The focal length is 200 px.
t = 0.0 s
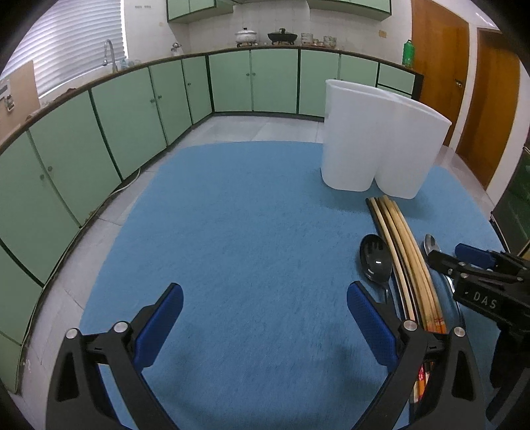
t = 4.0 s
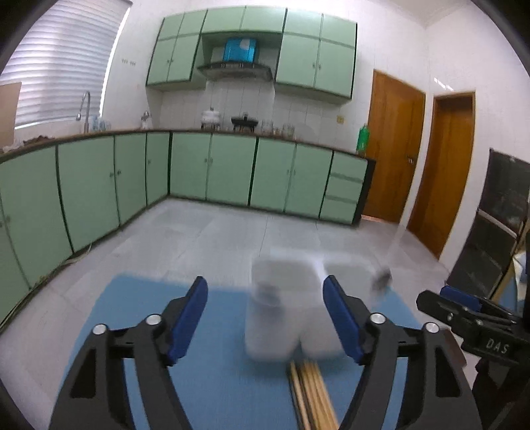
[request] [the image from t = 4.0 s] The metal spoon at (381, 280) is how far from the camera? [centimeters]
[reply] 19.5 centimetres
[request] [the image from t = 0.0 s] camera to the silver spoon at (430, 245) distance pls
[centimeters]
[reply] 15.9 centimetres
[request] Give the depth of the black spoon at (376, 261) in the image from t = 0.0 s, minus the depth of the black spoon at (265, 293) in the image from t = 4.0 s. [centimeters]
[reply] -2.5 centimetres
